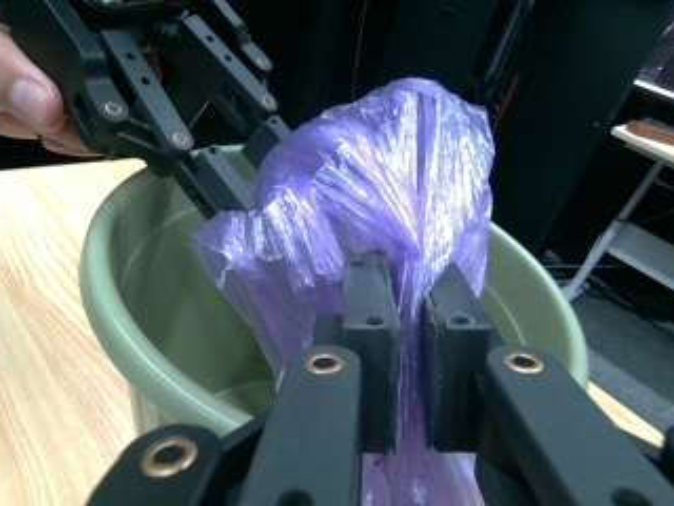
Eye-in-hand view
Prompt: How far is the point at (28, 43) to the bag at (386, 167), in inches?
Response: It's about 5.6 inches.

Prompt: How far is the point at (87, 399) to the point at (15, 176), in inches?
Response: It's about 13.0 inches.

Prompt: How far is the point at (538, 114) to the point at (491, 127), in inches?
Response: It's about 10.7 inches.

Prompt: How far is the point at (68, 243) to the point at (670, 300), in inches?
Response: It's about 86.6 inches.

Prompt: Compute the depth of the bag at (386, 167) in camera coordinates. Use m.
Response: Looks like 0.116 meters.

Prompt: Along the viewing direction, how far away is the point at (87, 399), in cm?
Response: That's 33.0 centimeters.

